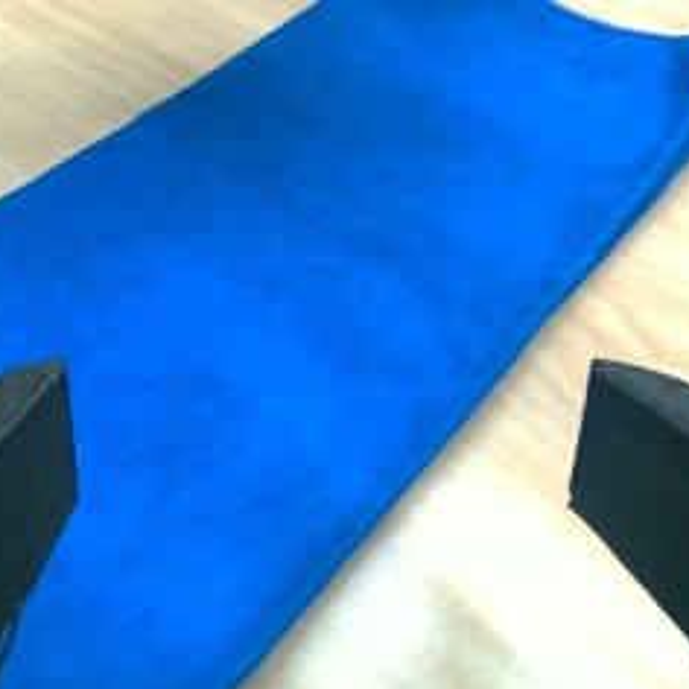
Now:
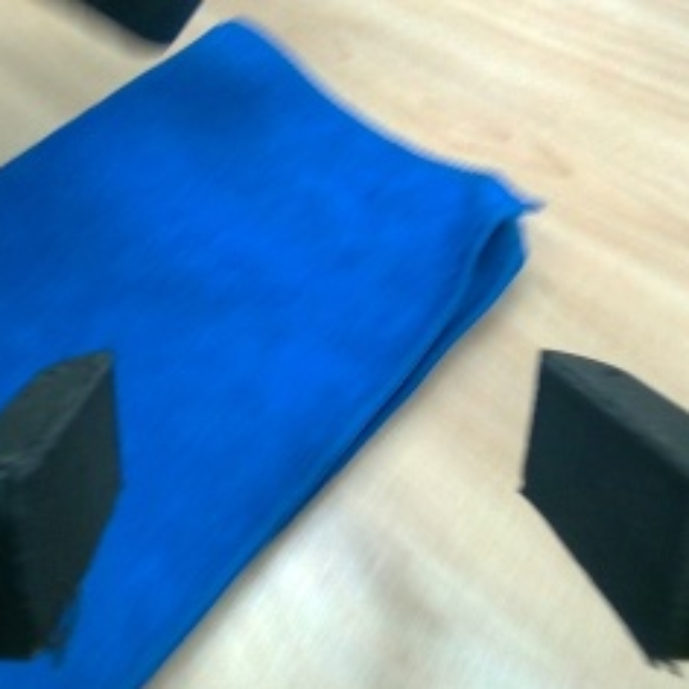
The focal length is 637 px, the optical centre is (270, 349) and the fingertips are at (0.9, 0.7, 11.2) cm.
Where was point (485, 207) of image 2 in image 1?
out of view
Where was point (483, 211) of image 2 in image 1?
out of view
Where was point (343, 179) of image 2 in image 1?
[548, 55]
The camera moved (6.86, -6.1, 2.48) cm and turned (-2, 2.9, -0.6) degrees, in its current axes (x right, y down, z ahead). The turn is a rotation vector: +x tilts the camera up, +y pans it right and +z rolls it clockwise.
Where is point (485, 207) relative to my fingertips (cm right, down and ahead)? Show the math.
Match in image 1: out of view, so can't triangulate
Depth by eye ≈ 19.3 cm
Right of the camera = (x − centre x) × depth ÷ focal length = (485 − 270) × 19.3 ÷ 637 = 6.5 cm
Down from the camera = (y − centre y) × depth ÷ focal length = (207 − 349) × 19.3 ÷ 637 = -4.3 cm
From the fingertips = (right, down, depth) − fingertips = (6.5, -4.3, 19.3) − (0.9, 0.7, 11.2) = (5.6, -5.0, 8.1) cm
Between the fingers? no
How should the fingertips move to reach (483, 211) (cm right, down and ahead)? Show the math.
Match in image 1: out of view, so can't triangulate
Depth by eye ≈ 19.2 cm
Right of the camera = (x − centre x) × depth ÷ focal length = (483 − 270) × 19.2 ÷ 637 = 6.4 cm
Down from the camera = (y − centre y) × depth ÷ focal length = (211 − 349) × 19.2 ÷ 637 = -4.2 cm
From the fingertips = (right, down, depth) − fingertips = (6.4, -4.2, 19.2) − (0.9, 0.7, 11.2) = (5.5, -4.9, 8.0) cm
Between the fingers? no
